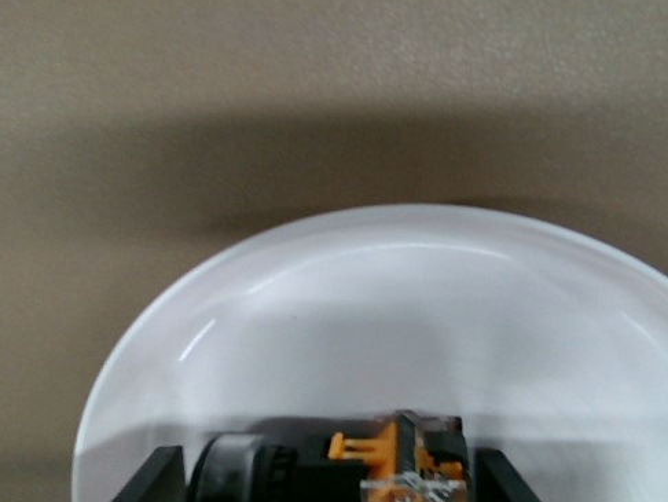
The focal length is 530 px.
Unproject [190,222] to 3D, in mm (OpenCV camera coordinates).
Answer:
(-37, -7, 141)

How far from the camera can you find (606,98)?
0.378 feet

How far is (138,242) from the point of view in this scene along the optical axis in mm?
144

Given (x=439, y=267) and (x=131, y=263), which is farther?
(x=131, y=263)

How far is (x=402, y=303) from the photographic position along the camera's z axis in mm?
128

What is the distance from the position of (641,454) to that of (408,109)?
103mm

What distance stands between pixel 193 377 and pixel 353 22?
0.319 ft

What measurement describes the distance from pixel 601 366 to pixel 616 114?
0.193ft

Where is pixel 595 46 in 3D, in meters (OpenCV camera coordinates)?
(0.057, -0.045, 0.113)

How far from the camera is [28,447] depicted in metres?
0.168

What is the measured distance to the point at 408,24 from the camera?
0.119m

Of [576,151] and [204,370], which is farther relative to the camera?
[204,370]

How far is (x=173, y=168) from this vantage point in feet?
0.453

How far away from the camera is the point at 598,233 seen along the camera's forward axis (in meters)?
0.123

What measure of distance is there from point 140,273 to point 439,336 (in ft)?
0.266

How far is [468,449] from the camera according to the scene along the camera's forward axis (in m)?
0.136

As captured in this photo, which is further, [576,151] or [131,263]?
[131,263]

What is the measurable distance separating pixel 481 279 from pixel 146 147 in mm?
89

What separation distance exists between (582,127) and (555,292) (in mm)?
38

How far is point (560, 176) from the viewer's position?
0.121 meters

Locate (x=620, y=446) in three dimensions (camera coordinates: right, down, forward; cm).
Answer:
(7.2, 4.9, 12.7)
